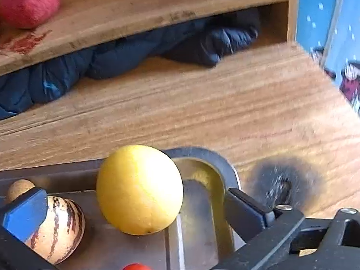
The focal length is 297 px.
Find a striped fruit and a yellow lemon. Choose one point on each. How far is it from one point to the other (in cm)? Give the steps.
Striped fruit: at (61, 231), depth ~ 17.7 cm
Yellow lemon: at (139, 190), depth ~ 16.8 cm
Offset across the image ~ 5.9 cm
Depth offset = 17.7 - 16.8 = 0.9 cm
Straight-line distance = sqrt(offset across the image**2 + depth offset**2) = sqrt(5.9**2 + 0.9**2) = 6.0 cm
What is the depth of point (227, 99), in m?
0.27
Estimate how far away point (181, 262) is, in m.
0.18
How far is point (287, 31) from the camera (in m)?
0.29
